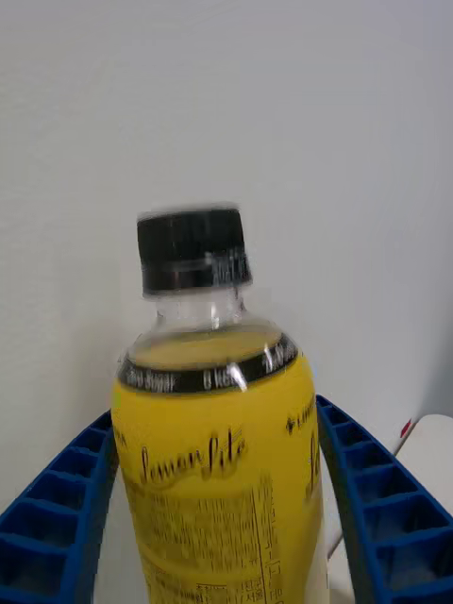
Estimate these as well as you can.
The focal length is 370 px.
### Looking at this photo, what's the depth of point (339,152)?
27.4 centimeters.

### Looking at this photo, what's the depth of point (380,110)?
30.3 centimeters.

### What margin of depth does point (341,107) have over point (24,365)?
11.4 centimeters.

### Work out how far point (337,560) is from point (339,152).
47.0 centimeters.

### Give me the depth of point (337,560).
45.5 centimeters.

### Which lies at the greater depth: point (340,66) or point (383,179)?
Point (383,179).

